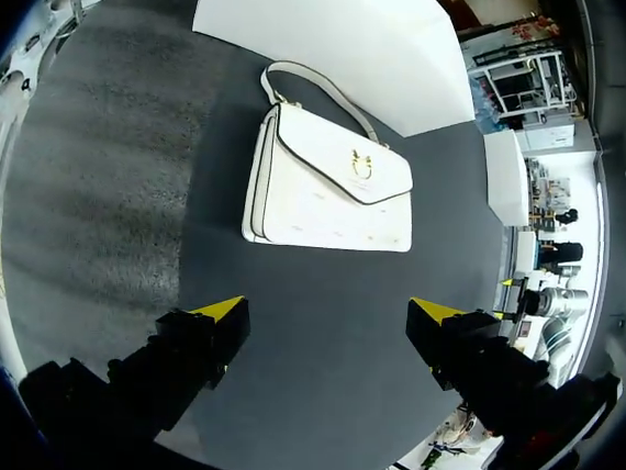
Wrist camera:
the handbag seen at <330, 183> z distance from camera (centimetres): 21.3
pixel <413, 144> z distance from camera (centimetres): 39.7
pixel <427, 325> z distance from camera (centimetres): 8.8
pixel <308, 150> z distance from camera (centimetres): 19.9
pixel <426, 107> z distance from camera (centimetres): 26.7
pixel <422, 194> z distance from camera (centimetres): 41.2
